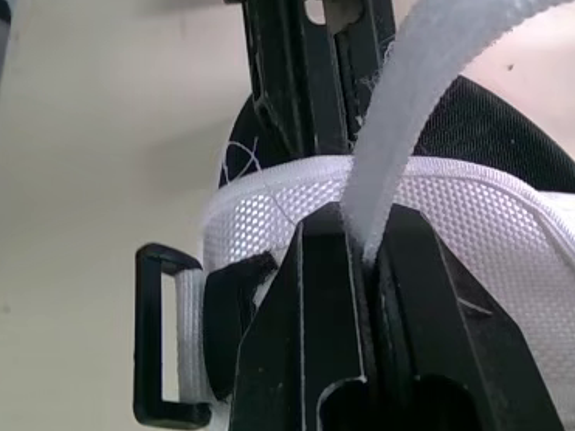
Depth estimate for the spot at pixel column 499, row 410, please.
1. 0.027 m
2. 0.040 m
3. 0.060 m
3
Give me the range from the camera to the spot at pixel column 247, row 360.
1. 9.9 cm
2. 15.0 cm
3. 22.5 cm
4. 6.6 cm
4
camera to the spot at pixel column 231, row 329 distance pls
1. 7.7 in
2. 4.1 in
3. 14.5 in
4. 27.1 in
2
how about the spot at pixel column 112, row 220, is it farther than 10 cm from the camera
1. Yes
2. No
1
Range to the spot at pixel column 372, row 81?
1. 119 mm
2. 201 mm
1
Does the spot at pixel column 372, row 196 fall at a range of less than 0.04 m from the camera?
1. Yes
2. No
2
